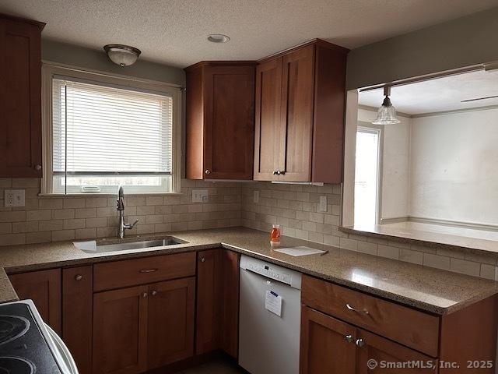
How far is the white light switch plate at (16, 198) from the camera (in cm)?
250.0
